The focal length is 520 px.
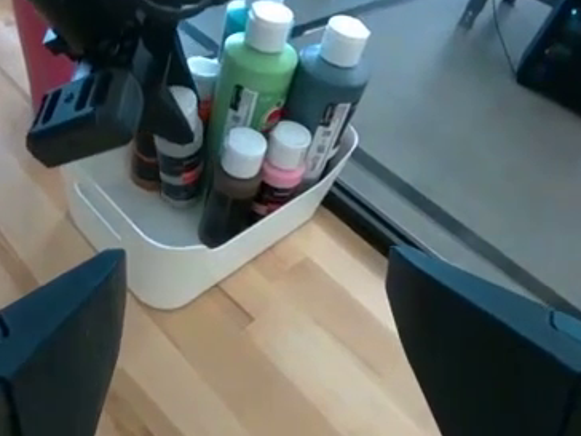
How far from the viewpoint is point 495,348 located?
0.265 feet

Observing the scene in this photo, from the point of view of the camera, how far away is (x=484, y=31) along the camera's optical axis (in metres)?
2.857

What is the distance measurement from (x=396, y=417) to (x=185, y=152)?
0.219 metres

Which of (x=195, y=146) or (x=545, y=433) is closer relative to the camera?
(x=545, y=433)

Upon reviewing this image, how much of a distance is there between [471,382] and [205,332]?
280 millimetres

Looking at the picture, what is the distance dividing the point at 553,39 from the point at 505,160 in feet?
2.291

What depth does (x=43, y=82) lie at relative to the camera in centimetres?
40.3

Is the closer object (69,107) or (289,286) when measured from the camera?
(69,107)

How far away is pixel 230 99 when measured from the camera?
0.340 meters

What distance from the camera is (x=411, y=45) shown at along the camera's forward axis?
2.561 metres

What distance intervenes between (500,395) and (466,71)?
265.6cm

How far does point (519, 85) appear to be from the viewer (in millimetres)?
2532

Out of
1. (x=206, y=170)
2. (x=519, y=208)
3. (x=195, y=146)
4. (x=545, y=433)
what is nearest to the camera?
(x=545, y=433)

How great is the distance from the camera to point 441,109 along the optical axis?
2.241 metres

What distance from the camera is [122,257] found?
0.103 metres

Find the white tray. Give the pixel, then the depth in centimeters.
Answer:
[190,262], 30.6 centimeters

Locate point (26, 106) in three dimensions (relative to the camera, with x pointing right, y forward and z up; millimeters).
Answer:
(-241, 443, 102)

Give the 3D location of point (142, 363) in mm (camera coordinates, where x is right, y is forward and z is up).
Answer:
(-93, 323, -91)
